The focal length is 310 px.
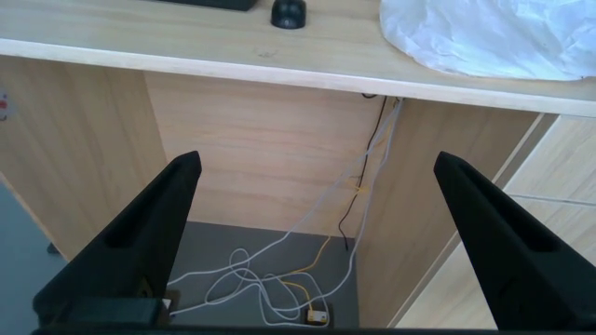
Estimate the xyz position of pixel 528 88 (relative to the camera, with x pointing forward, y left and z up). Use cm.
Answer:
(32.3, -24.7, 8.7)

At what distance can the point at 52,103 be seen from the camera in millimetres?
582

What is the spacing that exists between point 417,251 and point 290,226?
0.697m

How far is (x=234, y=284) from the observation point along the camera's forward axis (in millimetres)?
1165

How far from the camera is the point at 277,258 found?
1233 millimetres

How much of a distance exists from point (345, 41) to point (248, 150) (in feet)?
2.241

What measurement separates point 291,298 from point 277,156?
1.734 ft

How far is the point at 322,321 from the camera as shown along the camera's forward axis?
1.074 meters

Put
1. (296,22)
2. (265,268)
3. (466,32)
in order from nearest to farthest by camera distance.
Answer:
1. (466,32)
2. (296,22)
3. (265,268)

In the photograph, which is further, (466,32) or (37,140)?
(37,140)

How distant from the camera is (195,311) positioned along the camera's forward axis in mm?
1092

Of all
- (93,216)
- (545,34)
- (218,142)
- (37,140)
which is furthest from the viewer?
(218,142)

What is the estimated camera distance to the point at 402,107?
84.6 cm

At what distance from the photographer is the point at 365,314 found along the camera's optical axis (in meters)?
1.016

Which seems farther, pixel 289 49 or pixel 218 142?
pixel 218 142

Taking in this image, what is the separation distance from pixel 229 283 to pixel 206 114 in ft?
2.109

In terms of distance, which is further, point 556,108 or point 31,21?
point 31,21

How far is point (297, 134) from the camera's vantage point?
97.9 cm

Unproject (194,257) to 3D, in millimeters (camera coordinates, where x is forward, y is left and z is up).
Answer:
(1233, 417, -350)

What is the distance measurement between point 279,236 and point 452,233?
0.849 metres

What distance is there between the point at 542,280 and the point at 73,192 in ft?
2.648

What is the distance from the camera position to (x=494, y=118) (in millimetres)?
452

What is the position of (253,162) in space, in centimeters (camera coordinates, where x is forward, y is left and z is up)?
(107.1, 15.2, 2.9)
